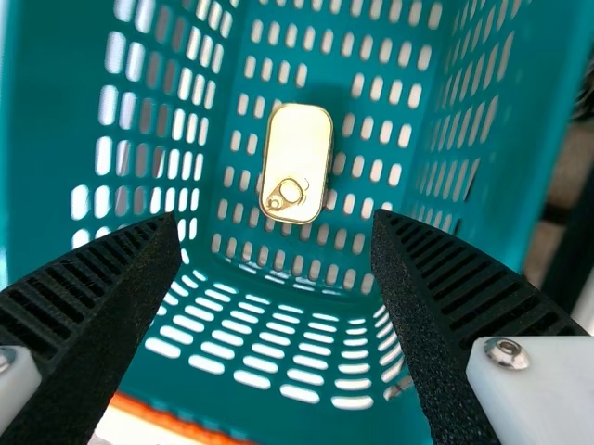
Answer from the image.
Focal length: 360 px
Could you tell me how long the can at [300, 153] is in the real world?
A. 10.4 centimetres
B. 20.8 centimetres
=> A
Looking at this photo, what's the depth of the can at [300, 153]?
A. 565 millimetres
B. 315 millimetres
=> B
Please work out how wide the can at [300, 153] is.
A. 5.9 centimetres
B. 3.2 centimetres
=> A
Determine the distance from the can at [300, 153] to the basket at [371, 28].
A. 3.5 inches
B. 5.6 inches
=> B
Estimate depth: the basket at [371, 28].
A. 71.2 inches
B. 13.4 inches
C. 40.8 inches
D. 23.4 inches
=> B
